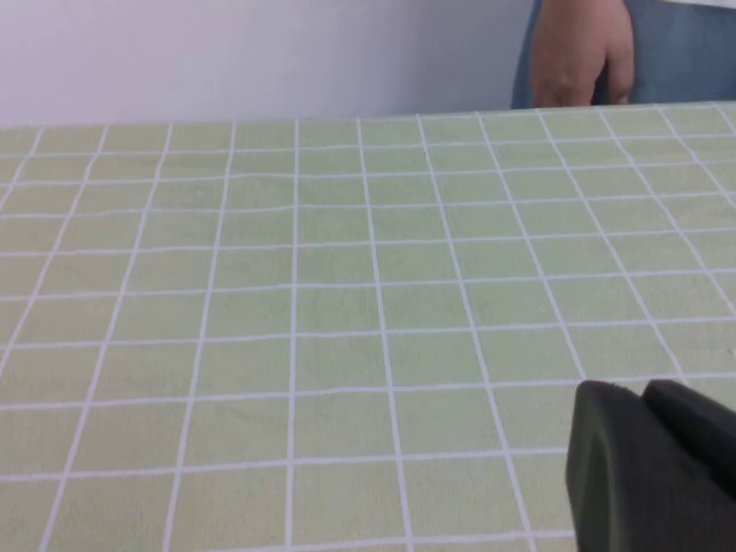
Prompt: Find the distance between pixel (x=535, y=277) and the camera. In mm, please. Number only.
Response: 420

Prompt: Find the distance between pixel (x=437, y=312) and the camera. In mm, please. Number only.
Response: 398

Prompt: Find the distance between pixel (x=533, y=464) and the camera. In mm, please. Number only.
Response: 318

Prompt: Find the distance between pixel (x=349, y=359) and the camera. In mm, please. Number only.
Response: 370

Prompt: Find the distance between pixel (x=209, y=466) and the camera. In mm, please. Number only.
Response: 319

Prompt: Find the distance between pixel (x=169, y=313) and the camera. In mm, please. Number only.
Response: 400

